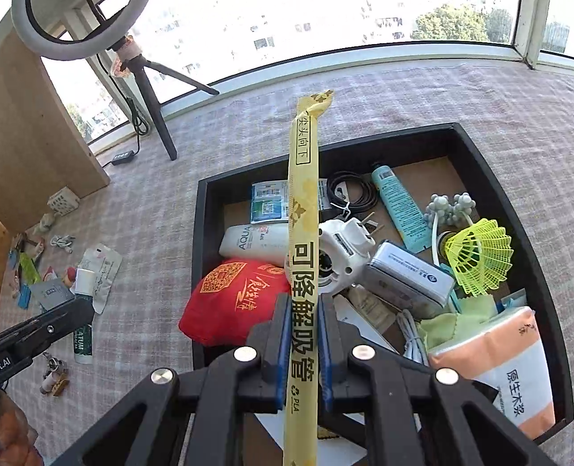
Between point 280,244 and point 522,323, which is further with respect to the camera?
point 280,244

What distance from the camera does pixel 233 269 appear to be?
0.768 feet

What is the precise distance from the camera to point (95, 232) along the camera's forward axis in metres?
0.40

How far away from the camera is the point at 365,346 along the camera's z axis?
0.08 metres

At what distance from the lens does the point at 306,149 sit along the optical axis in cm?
12.5

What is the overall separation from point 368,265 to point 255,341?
127 millimetres

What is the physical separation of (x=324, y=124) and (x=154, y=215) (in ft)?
0.92

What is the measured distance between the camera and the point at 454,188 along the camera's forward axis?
0.891 ft

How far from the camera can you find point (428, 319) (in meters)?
0.19

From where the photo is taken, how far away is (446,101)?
34.2cm

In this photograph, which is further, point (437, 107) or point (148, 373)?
point (437, 107)

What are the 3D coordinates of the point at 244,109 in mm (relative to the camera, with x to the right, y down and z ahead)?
(-77, -215, 441)

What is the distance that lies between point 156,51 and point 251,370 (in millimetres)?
557

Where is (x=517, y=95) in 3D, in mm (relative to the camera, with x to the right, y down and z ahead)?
(414, -251, 317)

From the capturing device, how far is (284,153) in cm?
36.2

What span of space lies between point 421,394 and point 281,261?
200mm

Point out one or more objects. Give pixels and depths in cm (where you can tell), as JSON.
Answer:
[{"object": "yellow plastic shuttlecock", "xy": [482, 262], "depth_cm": 17.7}, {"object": "teal tube", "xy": [399, 209], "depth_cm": 26.4}, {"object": "coiled black cable", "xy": [350, 193]}, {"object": "white AQUA tube", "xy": [254, 242], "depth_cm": 27.2}, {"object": "red pouch", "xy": [232, 302], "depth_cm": 19.8}, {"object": "long yellow straw wrapper", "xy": [303, 244], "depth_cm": 11.5}]

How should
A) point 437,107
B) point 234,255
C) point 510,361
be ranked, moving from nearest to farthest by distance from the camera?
point 510,361 → point 234,255 → point 437,107
